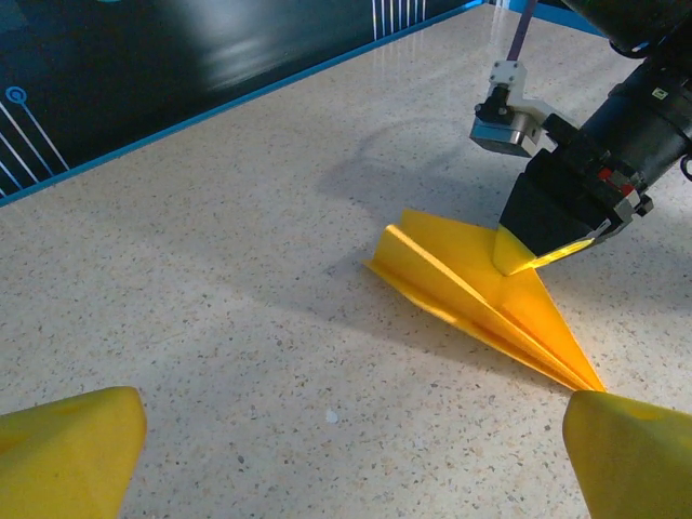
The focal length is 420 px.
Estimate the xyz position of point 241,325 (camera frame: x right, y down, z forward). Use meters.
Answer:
(-0.083, 0.053, 0.335)

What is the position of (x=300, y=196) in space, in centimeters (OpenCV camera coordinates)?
(-4.7, -6.5, 43.4)

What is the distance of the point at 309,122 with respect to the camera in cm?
52.7

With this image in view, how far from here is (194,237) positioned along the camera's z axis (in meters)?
0.407

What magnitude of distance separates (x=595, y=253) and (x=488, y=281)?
0.114m

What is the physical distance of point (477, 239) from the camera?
0.328 m

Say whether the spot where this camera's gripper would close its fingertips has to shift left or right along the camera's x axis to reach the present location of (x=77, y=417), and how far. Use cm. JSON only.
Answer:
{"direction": "left", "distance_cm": 5.0}

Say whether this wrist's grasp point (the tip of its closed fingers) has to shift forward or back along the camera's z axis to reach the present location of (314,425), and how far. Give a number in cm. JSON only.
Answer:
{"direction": "forward", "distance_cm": 18.6}

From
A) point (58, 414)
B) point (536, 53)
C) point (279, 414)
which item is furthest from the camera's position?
point (536, 53)

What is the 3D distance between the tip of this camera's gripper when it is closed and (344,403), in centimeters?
20.4

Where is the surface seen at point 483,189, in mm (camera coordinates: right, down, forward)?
(137, -69, 419)

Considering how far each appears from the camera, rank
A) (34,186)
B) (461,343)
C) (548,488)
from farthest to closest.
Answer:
1. (34,186)
2. (461,343)
3. (548,488)

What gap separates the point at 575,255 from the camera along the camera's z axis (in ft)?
1.163

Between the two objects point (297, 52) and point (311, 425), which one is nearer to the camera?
point (311, 425)

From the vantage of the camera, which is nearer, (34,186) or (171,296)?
(171,296)

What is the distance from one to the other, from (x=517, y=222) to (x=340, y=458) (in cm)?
19.5

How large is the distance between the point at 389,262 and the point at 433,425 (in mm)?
122

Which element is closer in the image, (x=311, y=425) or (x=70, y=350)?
(x=311, y=425)

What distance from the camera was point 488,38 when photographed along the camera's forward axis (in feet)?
2.130

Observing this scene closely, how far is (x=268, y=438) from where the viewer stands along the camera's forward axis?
27.6cm

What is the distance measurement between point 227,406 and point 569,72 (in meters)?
0.584

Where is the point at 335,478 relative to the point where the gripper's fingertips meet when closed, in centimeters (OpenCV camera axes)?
(-0.8, 10.0, 16.4)

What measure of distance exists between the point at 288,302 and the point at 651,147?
267mm

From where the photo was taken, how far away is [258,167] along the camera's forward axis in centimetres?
47.3

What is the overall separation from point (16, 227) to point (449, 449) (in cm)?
47.4

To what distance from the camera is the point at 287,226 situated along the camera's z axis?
405 mm

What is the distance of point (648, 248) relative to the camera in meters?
0.354
